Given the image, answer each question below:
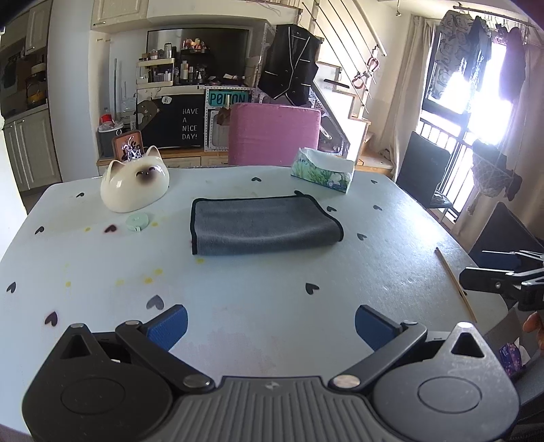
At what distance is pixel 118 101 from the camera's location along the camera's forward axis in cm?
180.3

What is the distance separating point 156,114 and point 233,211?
72.00 inches

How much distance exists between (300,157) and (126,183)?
46.4cm

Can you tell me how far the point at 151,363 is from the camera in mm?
67

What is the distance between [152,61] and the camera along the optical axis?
1454mm

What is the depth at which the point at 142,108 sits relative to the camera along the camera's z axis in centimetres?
169.0

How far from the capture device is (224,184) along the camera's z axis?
643mm

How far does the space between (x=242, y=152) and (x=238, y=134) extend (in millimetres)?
148

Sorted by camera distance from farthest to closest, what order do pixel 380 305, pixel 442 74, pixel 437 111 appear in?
pixel 437 111
pixel 442 74
pixel 380 305

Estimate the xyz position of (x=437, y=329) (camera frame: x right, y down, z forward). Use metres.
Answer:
(0.301, 0.148, 0.370)

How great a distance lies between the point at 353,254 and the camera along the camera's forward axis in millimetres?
496

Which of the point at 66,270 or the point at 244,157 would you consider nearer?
the point at 66,270

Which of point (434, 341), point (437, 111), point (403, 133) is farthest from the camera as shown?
point (403, 133)

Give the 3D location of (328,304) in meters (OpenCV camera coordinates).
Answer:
(0.092, 0.091, 0.392)

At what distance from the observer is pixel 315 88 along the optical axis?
6.048 ft

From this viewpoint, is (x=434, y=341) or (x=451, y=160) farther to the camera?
(x=451, y=160)

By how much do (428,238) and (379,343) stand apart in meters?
0.61

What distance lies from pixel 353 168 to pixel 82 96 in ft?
6.97

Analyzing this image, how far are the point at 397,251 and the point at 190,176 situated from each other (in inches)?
22.22

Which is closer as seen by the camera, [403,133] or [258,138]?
[258,138]

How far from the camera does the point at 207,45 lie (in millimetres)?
1693

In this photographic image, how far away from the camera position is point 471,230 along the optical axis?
1867mm

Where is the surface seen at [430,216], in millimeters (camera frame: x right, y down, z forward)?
(504, -99, 685)
